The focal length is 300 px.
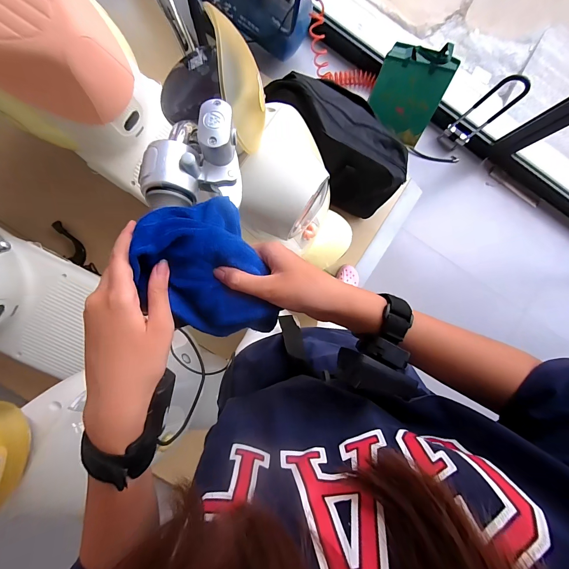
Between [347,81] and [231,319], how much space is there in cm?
153.4

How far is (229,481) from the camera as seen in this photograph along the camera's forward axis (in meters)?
0.221

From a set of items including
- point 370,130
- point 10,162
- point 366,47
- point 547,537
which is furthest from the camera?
point 366,47

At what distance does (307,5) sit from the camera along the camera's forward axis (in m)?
1.166

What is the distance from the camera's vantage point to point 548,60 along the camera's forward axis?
1574mm

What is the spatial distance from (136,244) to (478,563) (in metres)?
0.295

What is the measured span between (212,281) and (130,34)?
1.949 m

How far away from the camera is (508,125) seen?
1522 millimetres

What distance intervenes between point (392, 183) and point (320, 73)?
62.5 cm

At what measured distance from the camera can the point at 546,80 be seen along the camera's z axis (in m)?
1.600

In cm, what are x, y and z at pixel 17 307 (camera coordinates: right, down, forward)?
(-80.0, 7.0, 89.5)

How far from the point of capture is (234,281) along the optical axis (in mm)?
268

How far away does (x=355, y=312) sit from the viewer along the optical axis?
0.861 feet

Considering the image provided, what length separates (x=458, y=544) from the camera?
150 mm

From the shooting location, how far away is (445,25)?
1557 mm

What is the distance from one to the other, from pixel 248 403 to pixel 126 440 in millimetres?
119

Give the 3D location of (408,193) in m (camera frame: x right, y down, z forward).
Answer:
(0.572, -0.421, 1.378)

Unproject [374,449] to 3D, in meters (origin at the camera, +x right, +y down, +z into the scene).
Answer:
(0.069, 0.125, 0.227)

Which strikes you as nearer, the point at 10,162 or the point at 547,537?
the point at 547,537

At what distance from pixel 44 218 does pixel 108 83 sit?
0.916 m

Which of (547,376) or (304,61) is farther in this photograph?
(304,61)

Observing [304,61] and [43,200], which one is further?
[304,61]

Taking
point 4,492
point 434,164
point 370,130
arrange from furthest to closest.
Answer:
1. point 434,164
2. point 370,130
3. point 4,492
